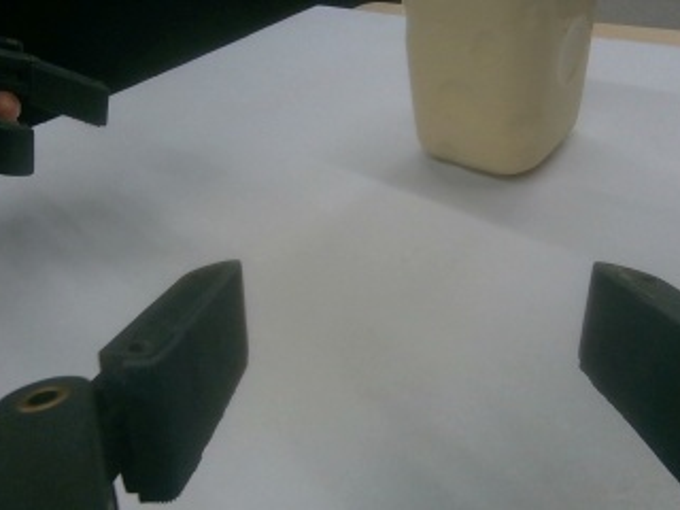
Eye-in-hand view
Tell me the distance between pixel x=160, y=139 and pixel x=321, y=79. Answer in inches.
~6.1 inches
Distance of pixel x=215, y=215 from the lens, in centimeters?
30.0 centimeters or so.
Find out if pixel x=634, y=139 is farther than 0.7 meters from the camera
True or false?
false
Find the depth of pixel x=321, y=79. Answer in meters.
Depth: 0.435 meters.
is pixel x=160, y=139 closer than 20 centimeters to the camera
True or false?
false
